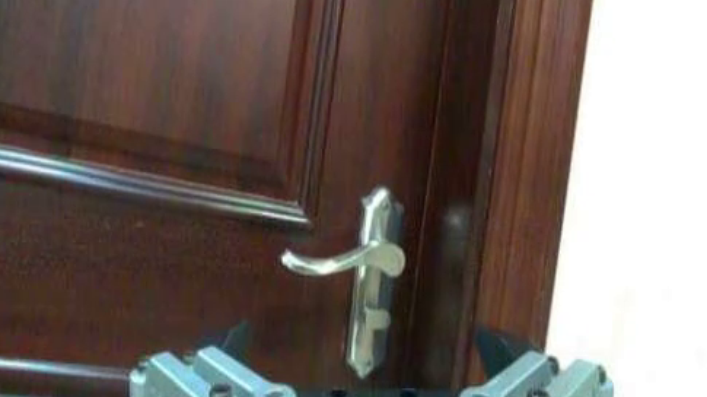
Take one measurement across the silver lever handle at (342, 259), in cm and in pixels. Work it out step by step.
Actual span ~ 12.4 cm
Endpoints: (282, 259), (404, 259)
Apparent span = 404 - 282 = 122 px
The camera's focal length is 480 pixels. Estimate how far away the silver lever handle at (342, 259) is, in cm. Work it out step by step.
Depth = focal length * actual span / apparent span = 480 * 12.4 / 122 = 48.8 cm
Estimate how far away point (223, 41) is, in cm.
46.4
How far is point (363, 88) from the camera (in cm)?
50.0
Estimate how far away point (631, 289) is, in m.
0.470
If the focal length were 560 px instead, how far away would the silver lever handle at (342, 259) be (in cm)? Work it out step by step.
Depth = focal length * actual span / apparent span = 560 * 12.4 / 122 = 56.9 cm
